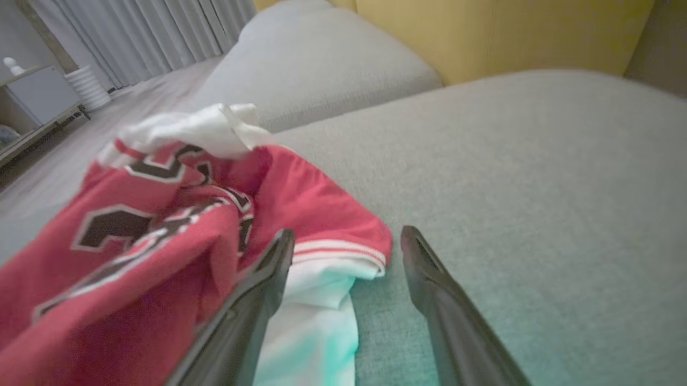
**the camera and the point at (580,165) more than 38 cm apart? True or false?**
False

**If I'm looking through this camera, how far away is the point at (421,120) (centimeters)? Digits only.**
25.6

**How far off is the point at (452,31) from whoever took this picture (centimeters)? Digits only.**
44.2

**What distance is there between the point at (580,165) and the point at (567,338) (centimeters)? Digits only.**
12.5

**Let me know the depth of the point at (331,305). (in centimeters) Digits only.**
13.0

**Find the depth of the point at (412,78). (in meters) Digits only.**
0.466

